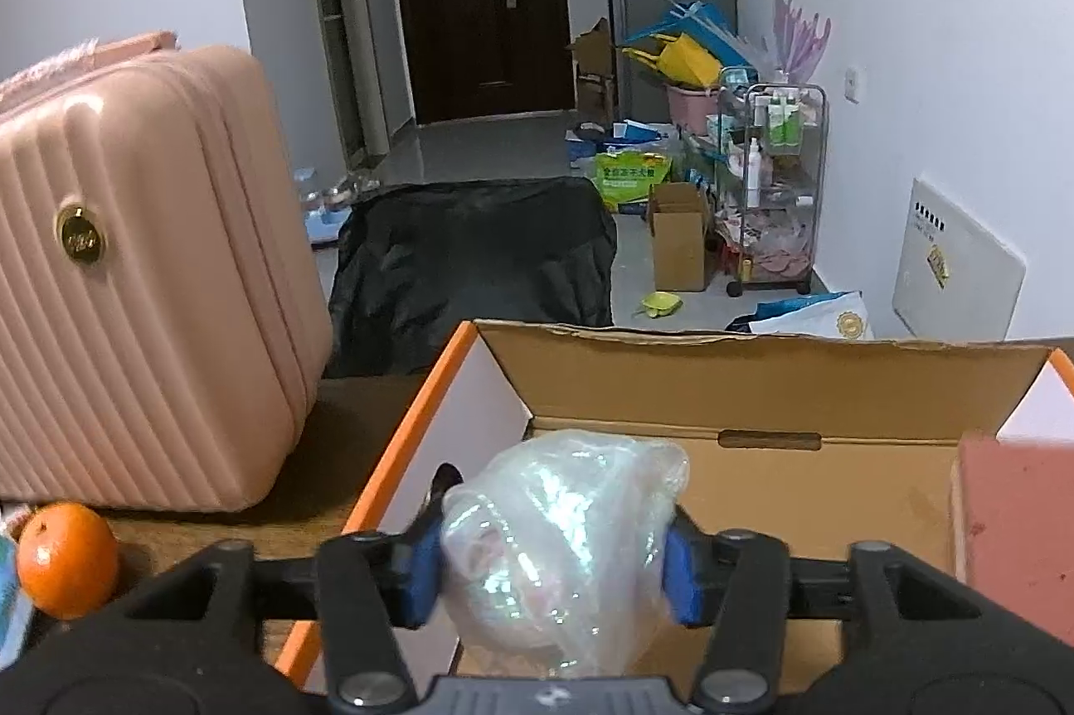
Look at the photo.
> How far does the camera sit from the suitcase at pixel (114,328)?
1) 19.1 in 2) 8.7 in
2)
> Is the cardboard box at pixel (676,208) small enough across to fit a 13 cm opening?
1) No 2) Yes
1)
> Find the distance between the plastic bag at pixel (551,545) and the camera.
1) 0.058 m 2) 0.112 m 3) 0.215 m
2)
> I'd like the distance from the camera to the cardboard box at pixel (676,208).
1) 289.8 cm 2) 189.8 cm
2)
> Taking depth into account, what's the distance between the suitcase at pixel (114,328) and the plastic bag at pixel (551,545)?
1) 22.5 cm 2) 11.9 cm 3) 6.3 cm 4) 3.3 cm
1)
